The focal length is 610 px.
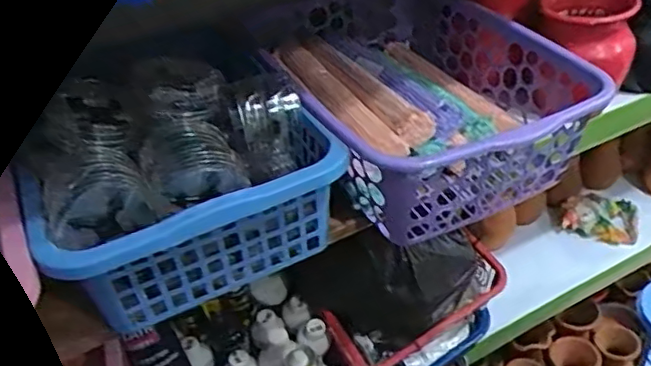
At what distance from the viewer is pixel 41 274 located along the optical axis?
21.08 inches

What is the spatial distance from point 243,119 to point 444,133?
0.830ft

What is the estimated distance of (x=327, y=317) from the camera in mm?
985

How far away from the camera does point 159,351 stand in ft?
2.685

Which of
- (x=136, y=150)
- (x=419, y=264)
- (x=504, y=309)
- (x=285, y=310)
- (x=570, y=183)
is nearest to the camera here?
(x=136, y=150)

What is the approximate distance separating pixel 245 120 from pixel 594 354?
41.18 inches

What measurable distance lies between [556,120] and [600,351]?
946 mm

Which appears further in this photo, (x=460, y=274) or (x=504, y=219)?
(x=504, y=219)

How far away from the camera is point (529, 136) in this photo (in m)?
0.613

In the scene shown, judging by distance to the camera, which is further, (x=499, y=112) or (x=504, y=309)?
(x=504, y=309)

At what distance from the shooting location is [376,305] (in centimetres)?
95.5

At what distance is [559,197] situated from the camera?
1.292m

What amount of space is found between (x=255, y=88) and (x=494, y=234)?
721mm

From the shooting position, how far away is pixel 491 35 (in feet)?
2.795

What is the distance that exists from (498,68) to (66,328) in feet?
2.090

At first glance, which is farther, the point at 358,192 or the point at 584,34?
the point at 584,34

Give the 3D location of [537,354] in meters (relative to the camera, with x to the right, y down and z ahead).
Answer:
(0.476, 0.385, 1.359)

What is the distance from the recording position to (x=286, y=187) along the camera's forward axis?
0.574 m

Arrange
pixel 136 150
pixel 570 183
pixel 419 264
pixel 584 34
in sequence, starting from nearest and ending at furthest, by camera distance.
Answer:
pixel 136 150
pixel 584 34
pixel 419 264
pixel 570 183

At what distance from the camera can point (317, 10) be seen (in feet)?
2.967

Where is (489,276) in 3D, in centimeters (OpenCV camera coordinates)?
(27.1, 15.5, 100.1)

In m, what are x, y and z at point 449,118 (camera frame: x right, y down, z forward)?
(0.153, -0.080, 0.746)

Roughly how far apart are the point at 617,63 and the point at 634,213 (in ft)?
1.801
